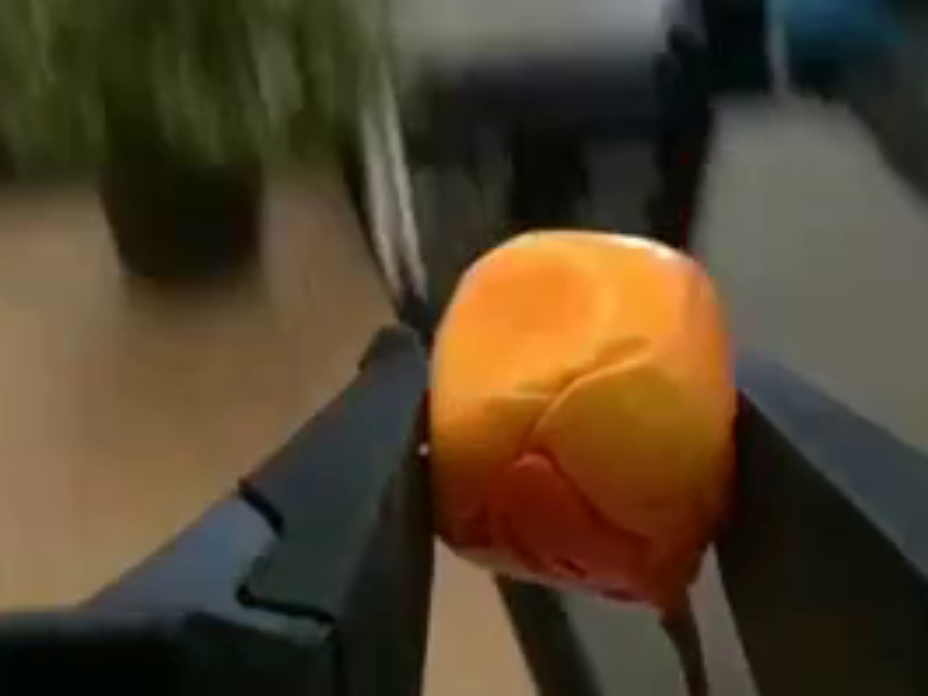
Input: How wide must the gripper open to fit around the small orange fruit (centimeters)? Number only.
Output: 2.4
